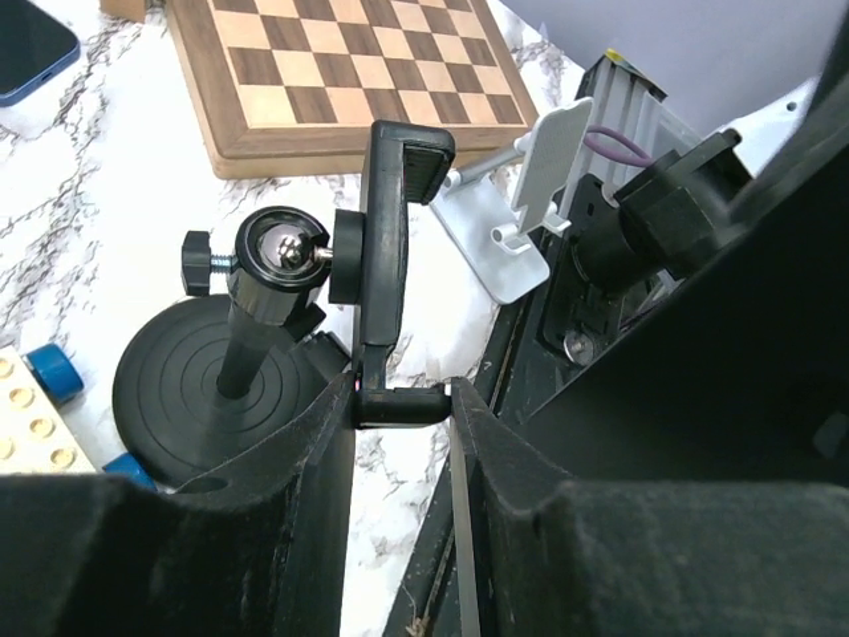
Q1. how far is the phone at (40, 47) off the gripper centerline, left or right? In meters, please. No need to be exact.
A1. 0.22 m left, roughly.

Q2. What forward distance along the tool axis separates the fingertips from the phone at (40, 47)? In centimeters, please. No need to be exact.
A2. 24 cm along the approach axis.

